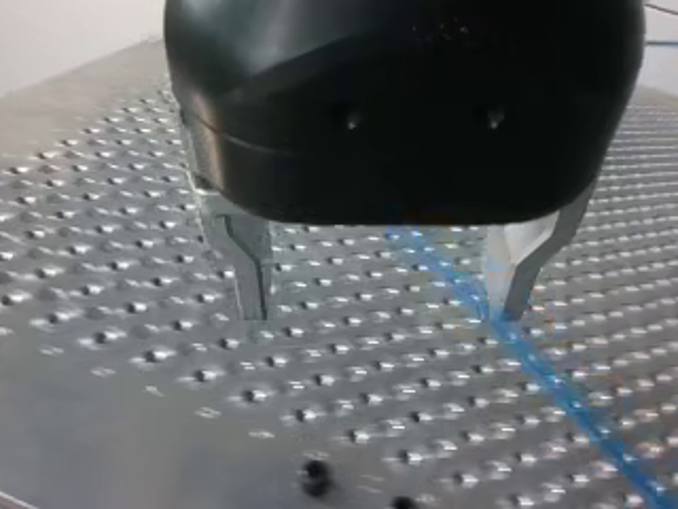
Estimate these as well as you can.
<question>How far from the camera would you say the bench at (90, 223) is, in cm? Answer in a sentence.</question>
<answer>The camera sees the bench at (90, 223) at a depth of 29.5 cm.</answer>
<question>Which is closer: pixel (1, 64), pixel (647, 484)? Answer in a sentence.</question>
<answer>Between pixel (647, 484) and pixel (1, 64), the nearer to the camera turns out to be pixel (647, 484).</answer>
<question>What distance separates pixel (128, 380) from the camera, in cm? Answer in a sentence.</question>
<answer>The distance from the camera to pixel (128, 380) is 22.4 cm.</answer>
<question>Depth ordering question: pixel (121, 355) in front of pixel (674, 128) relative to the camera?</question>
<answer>Yes.</answer>
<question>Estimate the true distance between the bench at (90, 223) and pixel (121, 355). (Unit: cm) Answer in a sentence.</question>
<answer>Taking depth into account, the bench at (90, 223) and pixel (121, 355) are 8.7 cm apart.</answer>
